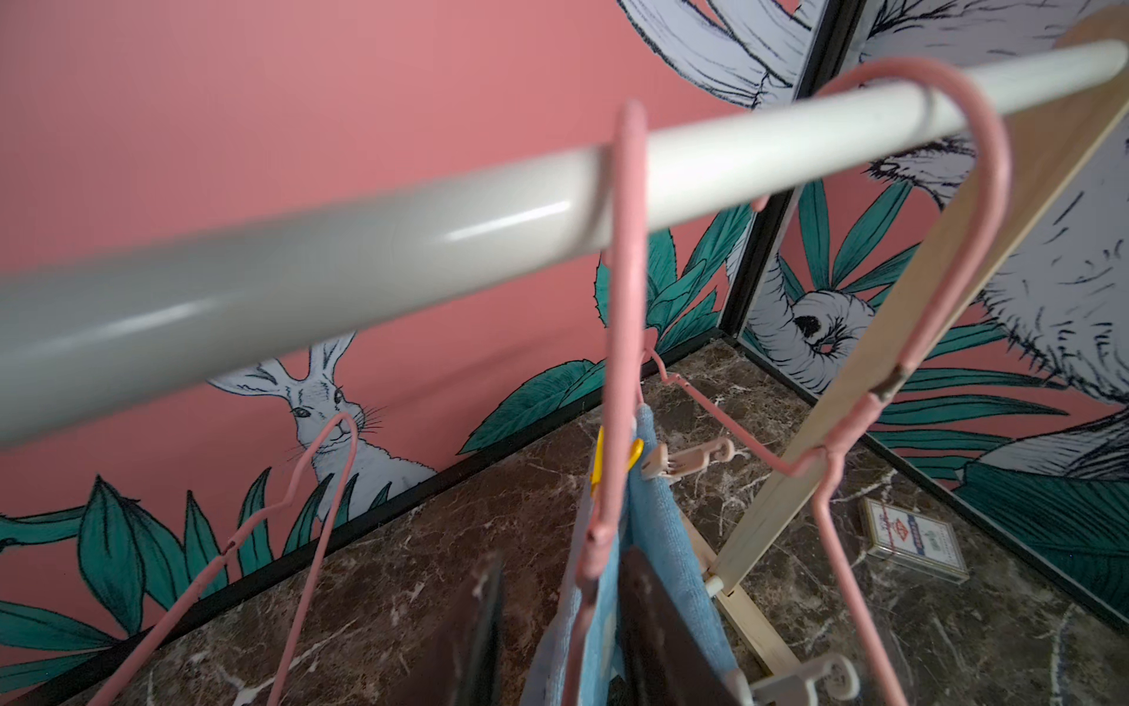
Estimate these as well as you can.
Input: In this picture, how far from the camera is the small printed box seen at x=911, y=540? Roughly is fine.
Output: About 44 cm.
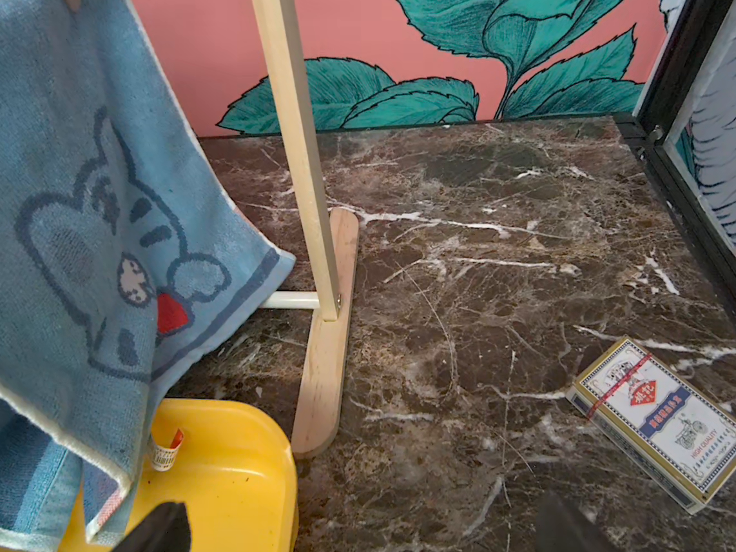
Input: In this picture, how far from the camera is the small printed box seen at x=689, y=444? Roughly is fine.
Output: About 26 cm.
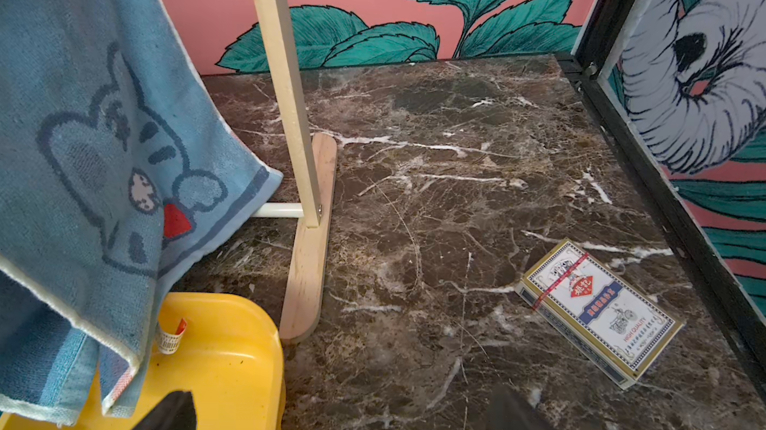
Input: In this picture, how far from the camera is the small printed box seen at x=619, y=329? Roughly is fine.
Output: About 25 cm.
